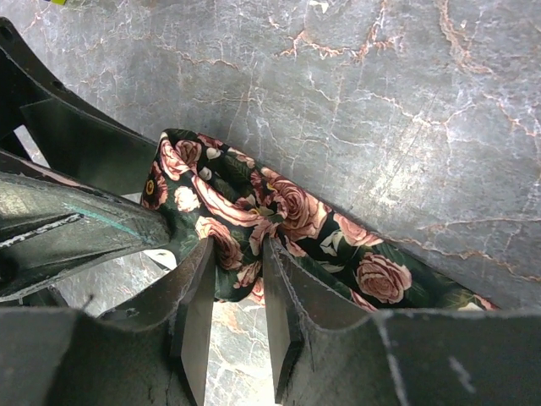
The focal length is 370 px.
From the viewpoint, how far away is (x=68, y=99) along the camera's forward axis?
6.88 inches

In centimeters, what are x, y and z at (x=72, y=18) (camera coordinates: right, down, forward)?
(-15.2, -14.2, 26.8)

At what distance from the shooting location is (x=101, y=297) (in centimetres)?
27.8

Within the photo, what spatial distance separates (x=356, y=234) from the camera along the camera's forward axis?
0.139 metres

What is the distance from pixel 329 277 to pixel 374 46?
0.086 metres

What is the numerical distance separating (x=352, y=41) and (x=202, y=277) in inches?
4.00

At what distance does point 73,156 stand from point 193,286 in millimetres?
134

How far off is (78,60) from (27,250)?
0.604ft

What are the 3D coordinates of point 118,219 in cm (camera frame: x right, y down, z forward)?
(-6.0, 0.6, 13.9)

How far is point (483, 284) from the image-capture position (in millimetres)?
120

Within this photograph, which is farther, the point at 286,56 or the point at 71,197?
the point at 286,56

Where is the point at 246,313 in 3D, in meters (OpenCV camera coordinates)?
(-0.012, 0.056, 0.184)

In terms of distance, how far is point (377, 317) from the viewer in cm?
3.6

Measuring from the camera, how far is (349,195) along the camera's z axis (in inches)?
5.70

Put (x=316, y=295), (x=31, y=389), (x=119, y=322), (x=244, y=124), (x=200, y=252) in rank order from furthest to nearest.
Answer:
1. (x=244, y=124)
2. (x=200, y=252)
3. (x=316, y=295)
4. (x=119, y=322)
5. (x=31, y=389)

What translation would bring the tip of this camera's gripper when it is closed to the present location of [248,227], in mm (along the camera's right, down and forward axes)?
(5, -8, -12)

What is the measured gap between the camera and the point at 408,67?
5.01 inches

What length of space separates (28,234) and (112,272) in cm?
13.7

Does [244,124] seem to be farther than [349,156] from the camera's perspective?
Yes

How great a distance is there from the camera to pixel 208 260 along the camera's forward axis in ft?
0.385

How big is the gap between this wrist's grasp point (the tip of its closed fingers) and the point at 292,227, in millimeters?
24

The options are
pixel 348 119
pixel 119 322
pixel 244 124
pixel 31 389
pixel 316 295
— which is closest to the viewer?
pixel 31 389

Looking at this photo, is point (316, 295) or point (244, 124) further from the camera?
point (244, 124)

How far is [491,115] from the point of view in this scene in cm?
11.5

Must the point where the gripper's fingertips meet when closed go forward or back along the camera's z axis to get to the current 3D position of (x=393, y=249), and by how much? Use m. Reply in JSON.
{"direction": "back", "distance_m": 0.018}

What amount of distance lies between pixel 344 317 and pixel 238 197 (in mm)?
84

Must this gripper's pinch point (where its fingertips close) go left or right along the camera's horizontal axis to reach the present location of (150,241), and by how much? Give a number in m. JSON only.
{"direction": "left", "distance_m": 0.036}
